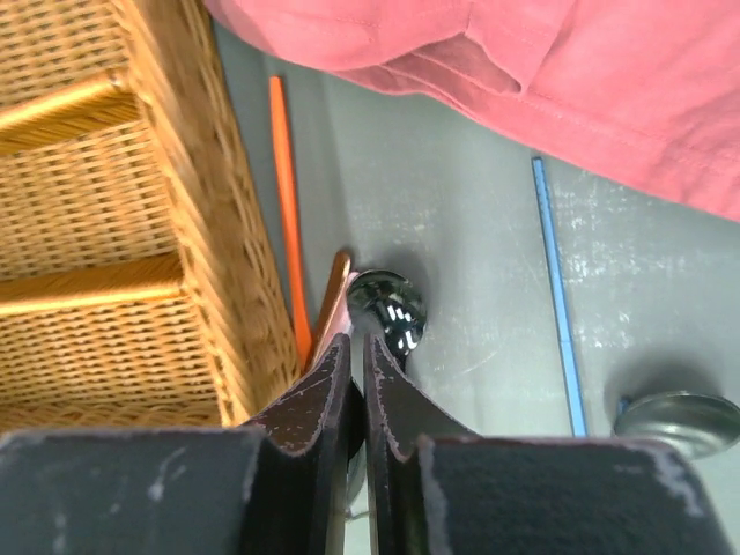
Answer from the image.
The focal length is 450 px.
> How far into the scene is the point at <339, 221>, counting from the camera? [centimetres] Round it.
About 23 centimetres from the camera.
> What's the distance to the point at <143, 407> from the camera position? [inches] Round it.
That's 12 inches.
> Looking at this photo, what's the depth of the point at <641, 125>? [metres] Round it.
Maybe 0.18 metres.
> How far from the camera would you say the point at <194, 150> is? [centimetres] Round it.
Looks like 19 centimetres.
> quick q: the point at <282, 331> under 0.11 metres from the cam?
no
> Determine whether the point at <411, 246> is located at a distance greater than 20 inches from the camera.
no
